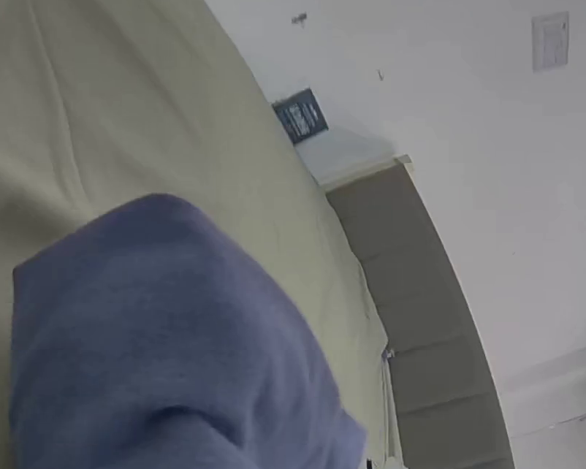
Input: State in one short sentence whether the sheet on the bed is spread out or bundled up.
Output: The sheet is spread out over the bed.
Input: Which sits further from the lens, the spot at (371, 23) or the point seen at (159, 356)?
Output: spot at (371, 23)
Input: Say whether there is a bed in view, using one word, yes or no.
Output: Yes
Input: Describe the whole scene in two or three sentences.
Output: The tilted view shows a bed with a plain greenish-beige sheet and a grey-brown padded headboard against a pale wall. A blue-purple piece of fabric fills the lower left of the photo. A dark item with light lettering is visible just past the edge of the bed, and a white plate is on the wall.
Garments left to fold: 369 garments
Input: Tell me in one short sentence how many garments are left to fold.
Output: There are 369 garments left to fold.
